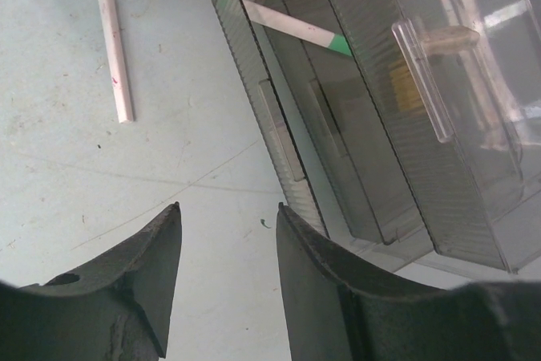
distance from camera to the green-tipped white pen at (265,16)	0.264 m
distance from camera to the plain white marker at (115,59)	0.296 m
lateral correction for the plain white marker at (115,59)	left
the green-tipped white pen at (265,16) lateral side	right
